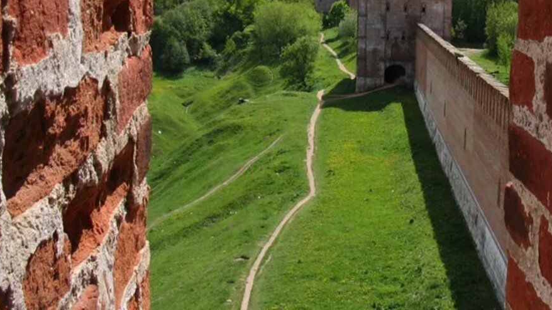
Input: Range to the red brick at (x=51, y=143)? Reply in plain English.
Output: Looking through the camera, the red brick at (x=51, y=143) is about 1.105 m away.
